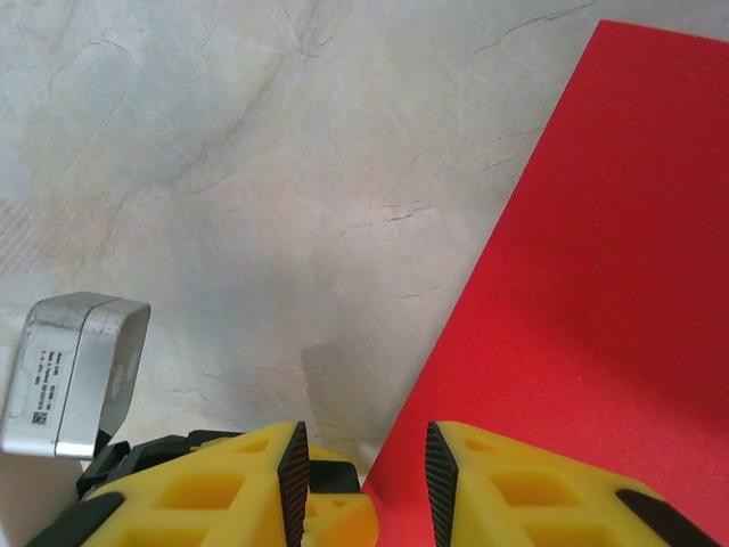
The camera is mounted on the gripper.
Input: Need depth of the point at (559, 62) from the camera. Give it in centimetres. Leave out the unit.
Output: 11.3
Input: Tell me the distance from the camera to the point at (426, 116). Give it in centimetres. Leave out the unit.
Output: 13.8
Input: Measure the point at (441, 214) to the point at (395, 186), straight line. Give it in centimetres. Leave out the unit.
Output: 1.9
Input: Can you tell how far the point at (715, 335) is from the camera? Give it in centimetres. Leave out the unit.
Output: 10.6
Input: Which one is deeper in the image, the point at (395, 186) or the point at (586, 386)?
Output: point at (395, 186)
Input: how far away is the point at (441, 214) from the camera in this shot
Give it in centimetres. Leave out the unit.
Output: 14.2
